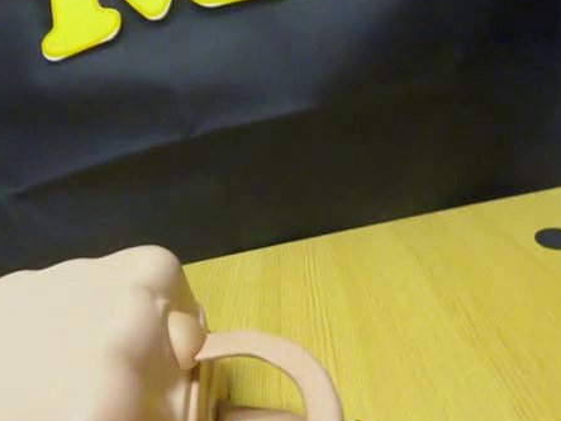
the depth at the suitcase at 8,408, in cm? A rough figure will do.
11 cm.
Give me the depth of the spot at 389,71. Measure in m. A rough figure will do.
0.40 m.
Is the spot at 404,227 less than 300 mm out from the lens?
No.
